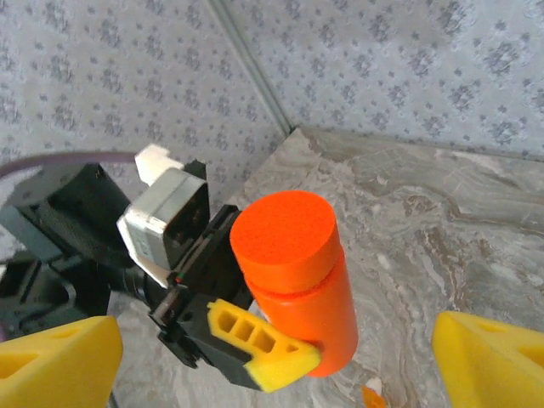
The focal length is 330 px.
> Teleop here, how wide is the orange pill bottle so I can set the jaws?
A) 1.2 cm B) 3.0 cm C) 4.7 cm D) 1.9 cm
C
